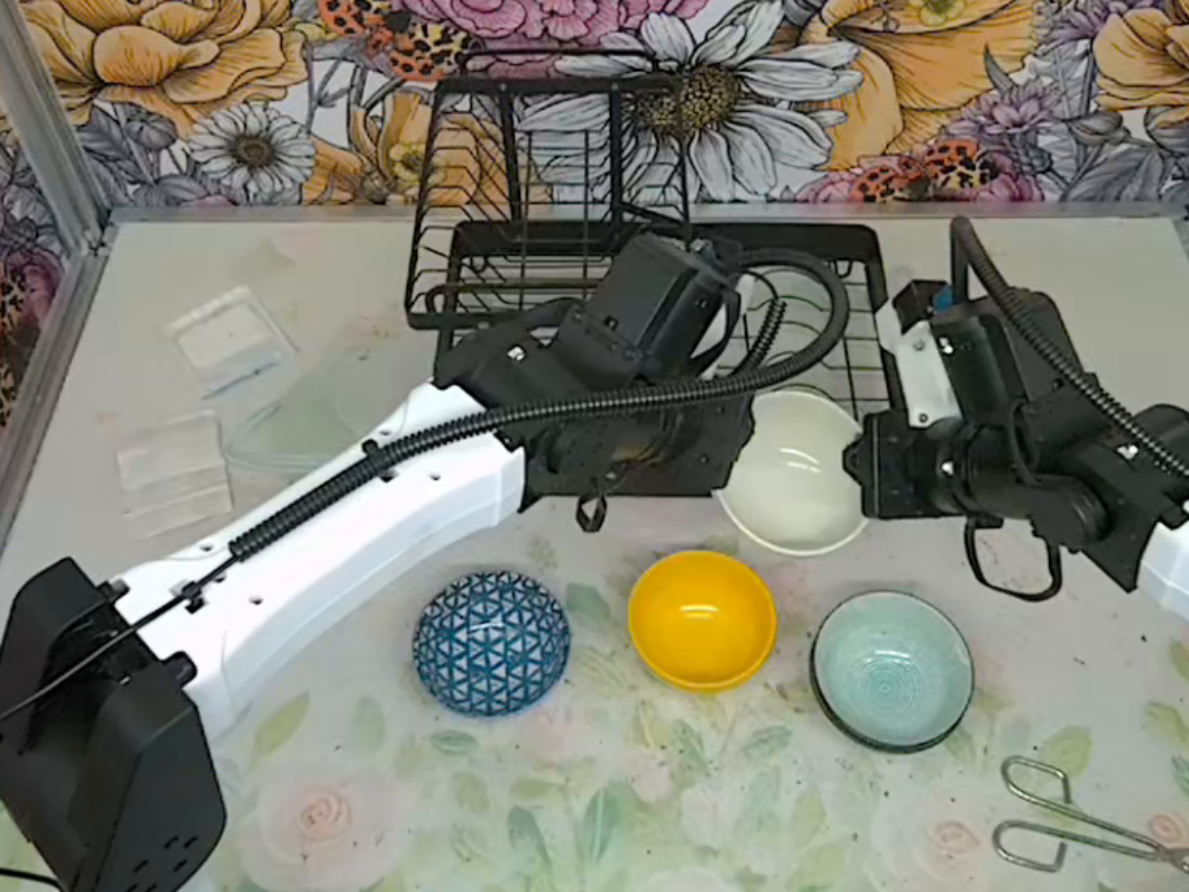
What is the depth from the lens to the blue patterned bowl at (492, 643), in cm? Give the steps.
Actual span: about 11.8 cm
Edges: (423, 608), (562, 678)
Span in pixels = sqrt((562 - 423)^2 + (678 - 608)^2) = 156 px
Focal length: about 1180 px
Distance from the camera = focal length * actual span / span in pixels = 1180 * 11.8 / 156 = 89.3 cm
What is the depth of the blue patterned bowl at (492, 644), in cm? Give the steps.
Actual span: about 11.2 cm
Edges: (459, 711), (526, 576)
Span in pixels = sqrt((526 - 459)^2 + (711 - 576)^2) = 151 px
Distance from the camera = focal length * actual span / span in pixels = 1180 * 11.2 / 151 = 87.5 cm
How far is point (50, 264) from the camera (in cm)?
122.1
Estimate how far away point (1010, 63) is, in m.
1.144
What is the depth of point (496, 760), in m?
0.880
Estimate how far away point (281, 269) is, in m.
1.210
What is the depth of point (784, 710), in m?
0.904
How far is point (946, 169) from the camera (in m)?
1.253
